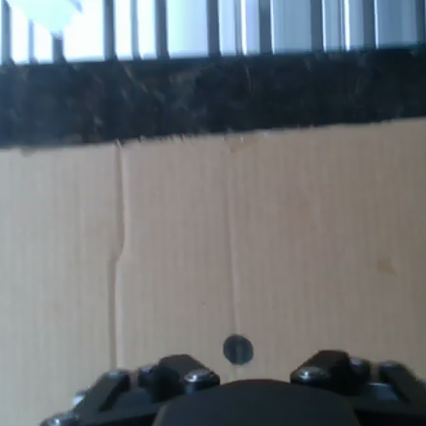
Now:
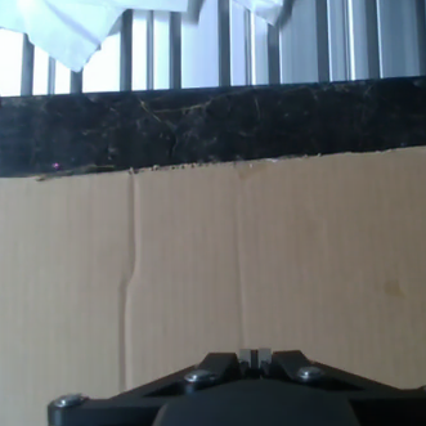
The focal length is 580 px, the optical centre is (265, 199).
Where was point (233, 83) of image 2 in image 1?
[223, 50]
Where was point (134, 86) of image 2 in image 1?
[119, 53]
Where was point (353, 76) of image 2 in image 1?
[347, 42]
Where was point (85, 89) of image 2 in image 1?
[67, 55]
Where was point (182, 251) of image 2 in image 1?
[171, 227]
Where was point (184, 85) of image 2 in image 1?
[172, 53]
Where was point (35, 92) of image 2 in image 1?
[15, 58]
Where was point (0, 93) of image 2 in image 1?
out of view
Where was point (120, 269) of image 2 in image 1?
[109, 245]
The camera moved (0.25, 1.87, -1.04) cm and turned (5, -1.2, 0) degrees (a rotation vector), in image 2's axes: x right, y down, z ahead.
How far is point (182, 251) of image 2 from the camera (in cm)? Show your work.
Same point in image 1: (171, 227)
Lens distortion: small
Without the rotation = (171, 227) rotated by (-5, 1.2, 0) degrees = (183, 278)
Disparity in y = 278 − 251 = 27 px
Pixels from centre = 278 − 199 = 79 px
Depth = (focal length × move down − pixels from centre × move ahead) / disparity = (580 × 1.87 − 79 × (-1.04)) / 27 = (1084.6 − (-82.16)) / 27 = 1166.76 / 27 = 43.2 cm
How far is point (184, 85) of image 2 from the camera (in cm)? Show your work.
Same point in image 1: (172, 53)
Lens distortion: small
Without the rotation = (172, 53) rotated by (-5, 1.2, 0) degrees = (186, 106)
Disparity in y = 106 − 85 = 21 px
Pixels from centre = 106 − 199 = -93 px
Depth = (focal length × move down − pixels from centre × move ahead) / disparity = (580 × 1.87 − (-93) × (-1.04)) / 21 = (1084.6 − 96.72) / 21 = 987.88 / 21 = 47.0 cm
